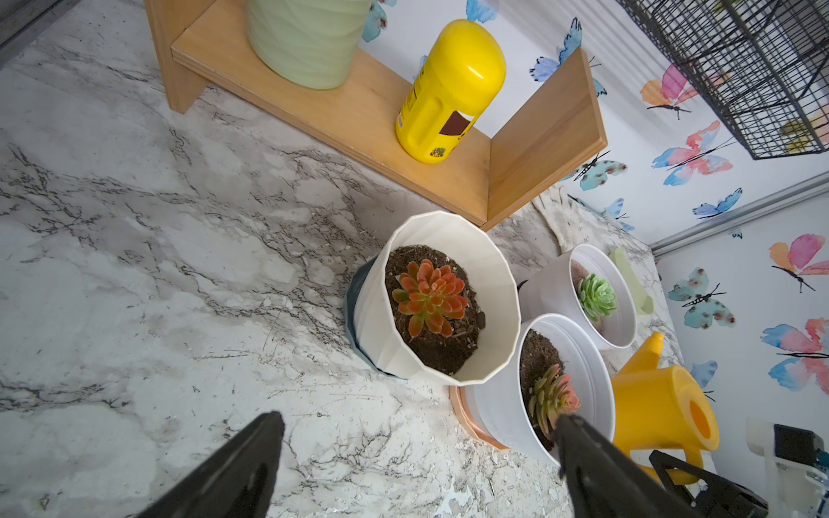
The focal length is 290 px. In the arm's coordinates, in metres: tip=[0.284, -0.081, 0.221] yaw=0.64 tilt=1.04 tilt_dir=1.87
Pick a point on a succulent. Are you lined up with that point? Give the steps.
Succulent: at (429, 297)
Where the gripper would land if lowered vertically: (300, 428)
Error right in the image ≈ 0.068 m
Error up in the image ≈ 0.091 m
Image right, in the arm's axes = (cos(yaw), sin(yaw)) = (cos(0.64), sin(0.64)) = (0.802, 0.597)
Image up, in the arm's axes = (-sin(yaw), cos(yaw)) = (-0.597, 0.802)
Move = error right × image right + error up × image up = 0.068 × (0.802, 0.597) + 0.091 × (-0.597, 0.802) = (0.000, 0.114) m
Goal = tip + move = (0.284, -0.081) + (0.000, 0.114) = (0.284, 0.033) m
Distance to move = √(0.000² + 0.114²) = 0.114 m
Lined up (within 0.02 m)? 0.114 ≥ 0.02, so no
